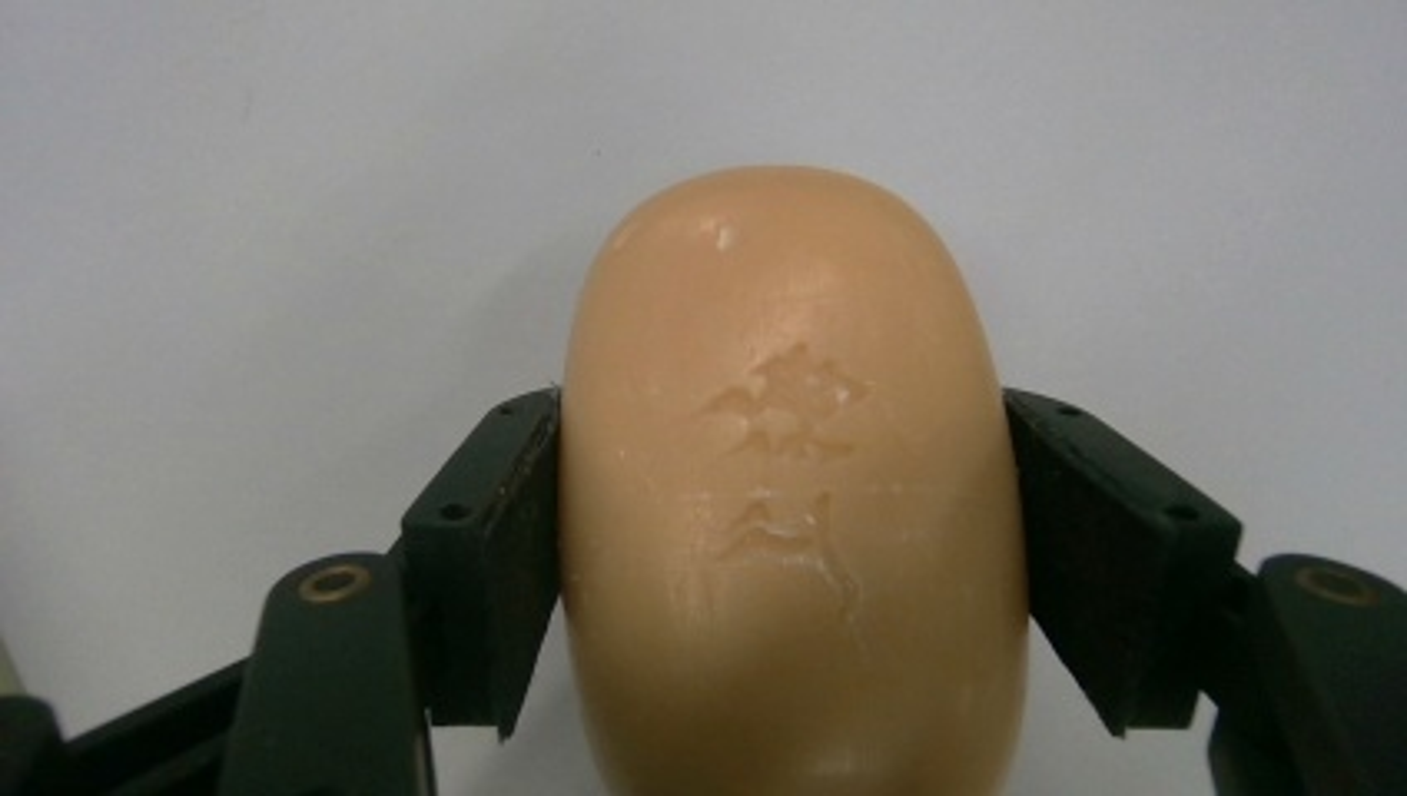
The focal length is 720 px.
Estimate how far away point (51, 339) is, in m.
0.146
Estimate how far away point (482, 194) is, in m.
0.154
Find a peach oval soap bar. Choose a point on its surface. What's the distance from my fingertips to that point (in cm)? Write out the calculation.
Where the fingertips would meet: pixel (765, 446), depth ≈ 11.4 cm
Peach oval soap bar: pixel (794, 565), depth ≈ 7.4 cm
Forward = object depth − fingertip depth = 7.4 − 11.4 = -4.0 cm
Right of the fingertips ≈ 0.0 cm
Down from the fingertips ≈ 1.0 cm
Straight-line distance = √(forward² + right² + down²) = √((-4.0)² + 0.0² + 1.0²) = 4.1 cm
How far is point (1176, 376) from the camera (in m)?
0.141
